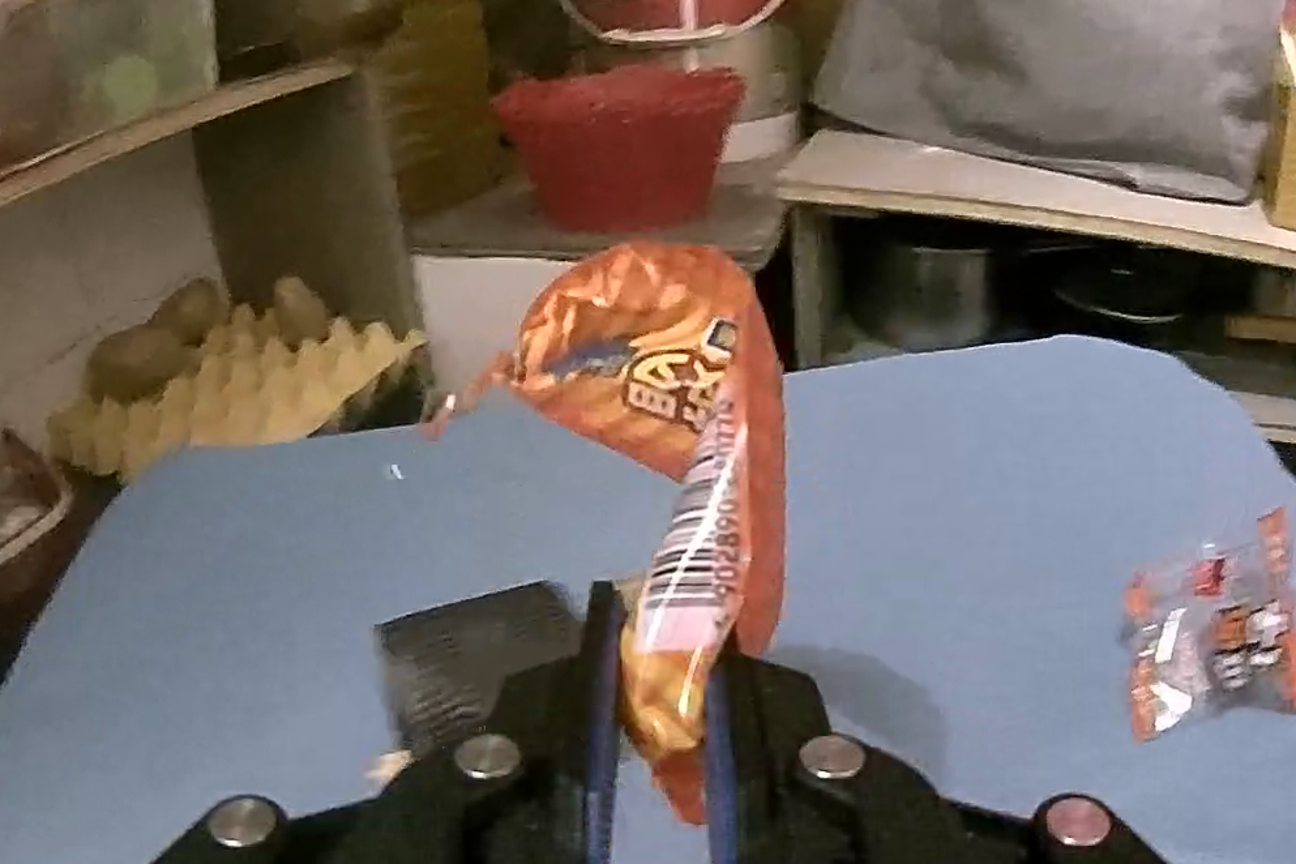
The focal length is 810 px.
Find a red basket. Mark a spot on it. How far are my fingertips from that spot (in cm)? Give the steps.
Where the fingertips would meet: pixel (652, 602), depth ≈ 13.1 cm
Red basket: pixel (612, 148), depth ≈ 65.4 cm
Forward = object depth - fingertip depth = 65.4 - 13.1 = 52.3 cm
Right of the fingertips ≈ -3.4 cm
Down from the fingertips ≈ -24.0 cm
Straight-line distance = √(forward² + right² + down²) = √(52.3² + (-3.4)² + (-24.0)²) = 57.6 cm
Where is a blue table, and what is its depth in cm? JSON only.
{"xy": [979, 477], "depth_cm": 40.4}
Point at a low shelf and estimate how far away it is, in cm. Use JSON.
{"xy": [1107, 201], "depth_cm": 62.5}
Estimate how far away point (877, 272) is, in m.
0.806
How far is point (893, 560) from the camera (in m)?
0.359
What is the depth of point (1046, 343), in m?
0.516
